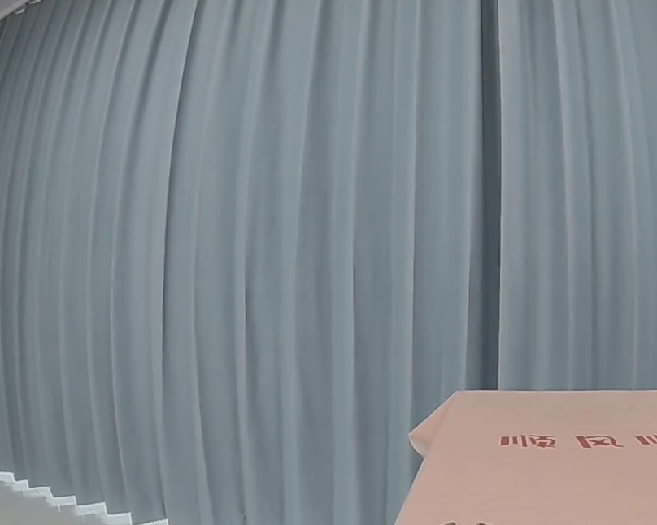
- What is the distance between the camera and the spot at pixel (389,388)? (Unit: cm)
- 131cm.
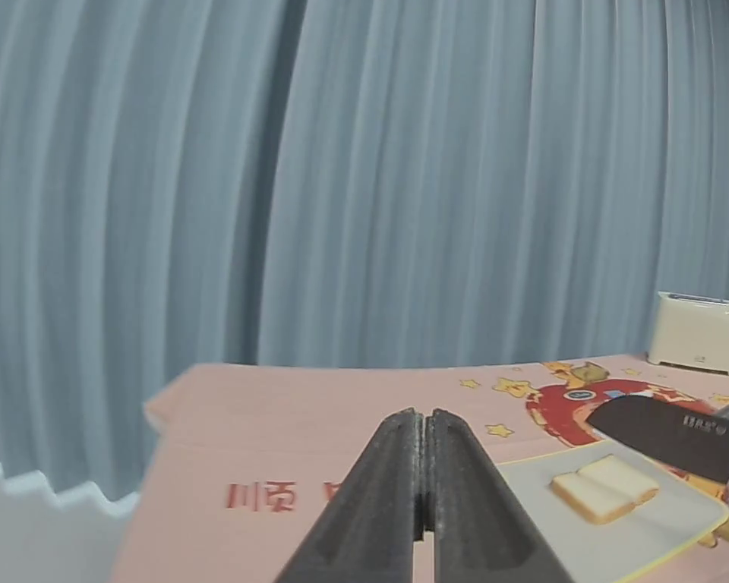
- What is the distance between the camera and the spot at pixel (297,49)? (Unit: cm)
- 95cm.
